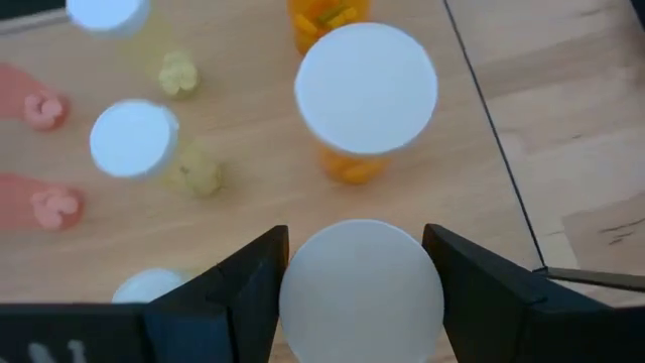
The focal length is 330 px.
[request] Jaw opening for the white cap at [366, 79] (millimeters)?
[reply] 49
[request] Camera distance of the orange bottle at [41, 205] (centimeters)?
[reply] 16.6
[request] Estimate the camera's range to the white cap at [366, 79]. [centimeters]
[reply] 11.4
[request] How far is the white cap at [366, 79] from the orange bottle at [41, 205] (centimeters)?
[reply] 17.5
